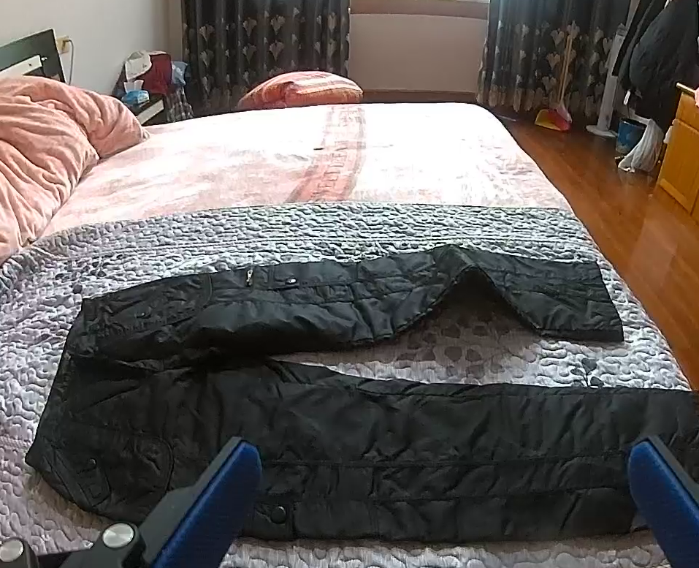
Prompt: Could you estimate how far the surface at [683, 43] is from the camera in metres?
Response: 1.78 meters

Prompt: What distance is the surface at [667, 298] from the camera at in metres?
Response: 1.51 meters

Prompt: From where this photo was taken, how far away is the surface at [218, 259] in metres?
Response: 0.87 meters

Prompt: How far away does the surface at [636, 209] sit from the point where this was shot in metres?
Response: 2.12 meters

